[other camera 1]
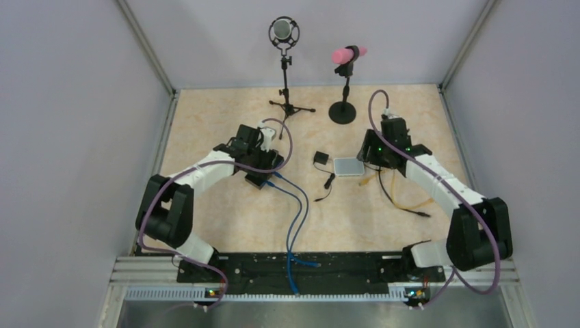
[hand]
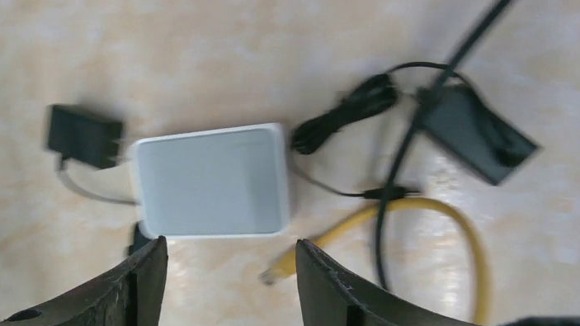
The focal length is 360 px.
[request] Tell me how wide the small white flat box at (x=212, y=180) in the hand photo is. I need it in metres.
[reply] 0.069
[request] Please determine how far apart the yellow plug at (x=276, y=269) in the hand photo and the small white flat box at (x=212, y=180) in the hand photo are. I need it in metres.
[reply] 0.078
